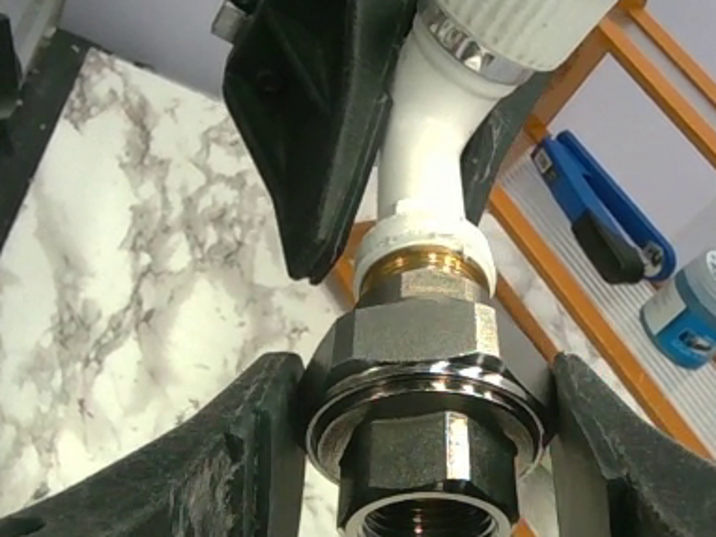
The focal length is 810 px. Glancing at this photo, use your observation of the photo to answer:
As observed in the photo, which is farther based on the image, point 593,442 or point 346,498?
point 346,498

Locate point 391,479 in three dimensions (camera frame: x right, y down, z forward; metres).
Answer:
(0.005, 0.030, 0.114)

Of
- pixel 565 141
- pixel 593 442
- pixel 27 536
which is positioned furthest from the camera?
pixel 565 141

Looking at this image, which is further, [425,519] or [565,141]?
[565,141]

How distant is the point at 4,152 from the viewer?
62.8 cm

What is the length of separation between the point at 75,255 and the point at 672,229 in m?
0.725

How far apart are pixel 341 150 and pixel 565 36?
0.168 ft

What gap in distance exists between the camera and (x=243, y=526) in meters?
0.101

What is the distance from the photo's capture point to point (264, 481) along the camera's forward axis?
11.1 centimetres

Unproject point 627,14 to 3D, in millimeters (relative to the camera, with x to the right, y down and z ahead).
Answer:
(213, -201, 619)

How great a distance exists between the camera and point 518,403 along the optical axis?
0.394 feet

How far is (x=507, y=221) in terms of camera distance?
0.585 m

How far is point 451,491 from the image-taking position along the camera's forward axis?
112 millimetres

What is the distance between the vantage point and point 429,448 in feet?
0.379

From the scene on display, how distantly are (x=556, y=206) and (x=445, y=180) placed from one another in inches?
19.70

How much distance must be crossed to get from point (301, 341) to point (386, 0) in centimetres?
47.4

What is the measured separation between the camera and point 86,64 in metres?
0.733

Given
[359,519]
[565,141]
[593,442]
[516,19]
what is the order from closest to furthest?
[593,442] < [359,519] < [516,19] < [565,141]

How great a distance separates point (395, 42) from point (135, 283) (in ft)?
1.499

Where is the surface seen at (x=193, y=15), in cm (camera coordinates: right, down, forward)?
(-15.1, -23.7, 78.4)

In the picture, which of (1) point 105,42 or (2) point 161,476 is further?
(1) point 105,42

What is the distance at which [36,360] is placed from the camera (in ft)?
1.729
